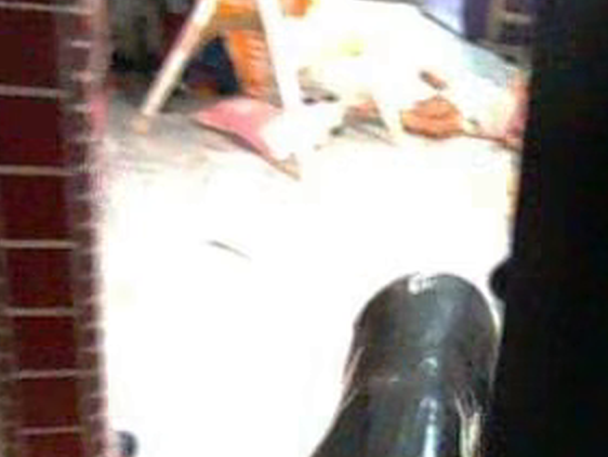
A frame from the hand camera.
> Pick the farther one: pixel (561, 401) or pixel (397, 369).
pixel (397, 369)
> In terms of distance to the camera, which is greater: pixel (596, 414) or pixel (373, 325)?
pixel (373, 325)
> Given pixel (3, 239) and pixel (435, 286), return the one closer to the camera.
pixel (435, 286)
> distance camera pixel (81, 406)
63.9 centimetres
> How much distance lies between pixel (435, 286) and pixel (397, 369), point to point?
1.7 centimetres
